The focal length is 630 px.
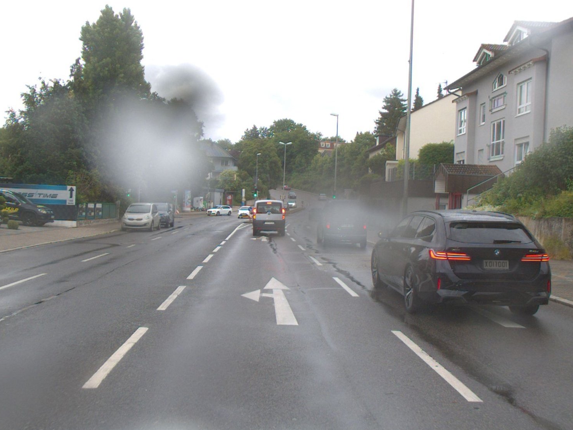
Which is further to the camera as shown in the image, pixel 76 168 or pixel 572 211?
pixel 76 168

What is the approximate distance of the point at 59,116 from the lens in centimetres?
3633

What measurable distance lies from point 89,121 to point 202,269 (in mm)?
29234

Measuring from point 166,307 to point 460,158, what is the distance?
1433 inches

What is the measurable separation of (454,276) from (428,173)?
122 ft

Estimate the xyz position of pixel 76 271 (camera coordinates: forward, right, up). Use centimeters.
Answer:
(1414, -480, -123)

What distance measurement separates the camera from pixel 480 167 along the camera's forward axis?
37.0 m

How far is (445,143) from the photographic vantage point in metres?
44.8

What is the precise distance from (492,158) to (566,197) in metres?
19.0

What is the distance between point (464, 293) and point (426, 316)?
1.91 ft

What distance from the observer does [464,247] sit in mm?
8345

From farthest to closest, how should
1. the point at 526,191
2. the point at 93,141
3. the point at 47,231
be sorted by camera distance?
the point at 93,141 > the point at 47,231 > the point at 526,191

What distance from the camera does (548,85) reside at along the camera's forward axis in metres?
30.9

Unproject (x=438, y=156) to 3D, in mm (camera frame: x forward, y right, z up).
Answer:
(44452, 10762, 3946)

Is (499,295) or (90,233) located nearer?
(499,295)

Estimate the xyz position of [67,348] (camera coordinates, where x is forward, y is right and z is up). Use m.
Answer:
(6.68, -2.35, -1.37)

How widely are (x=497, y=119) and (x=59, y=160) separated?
25.9 metres

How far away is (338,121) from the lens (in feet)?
203

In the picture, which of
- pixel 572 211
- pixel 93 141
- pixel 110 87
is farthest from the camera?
pixel 110 87

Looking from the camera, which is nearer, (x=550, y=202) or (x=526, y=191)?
(x=550, y=202)

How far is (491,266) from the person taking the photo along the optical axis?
827 centimetres

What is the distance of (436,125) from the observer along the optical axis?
5400 centimetres

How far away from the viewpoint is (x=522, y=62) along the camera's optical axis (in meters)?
34.2
